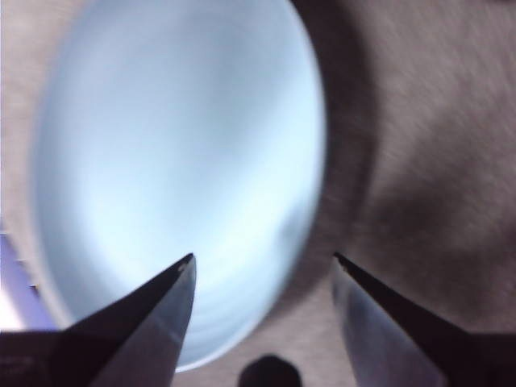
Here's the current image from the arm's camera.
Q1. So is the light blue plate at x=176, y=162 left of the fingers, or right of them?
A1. left

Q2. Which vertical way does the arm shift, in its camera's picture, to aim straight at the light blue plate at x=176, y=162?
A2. up

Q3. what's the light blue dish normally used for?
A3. holding or serving food

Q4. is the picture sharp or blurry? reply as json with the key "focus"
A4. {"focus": "blurry"}

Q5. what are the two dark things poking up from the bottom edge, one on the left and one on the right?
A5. the gripper's fingers

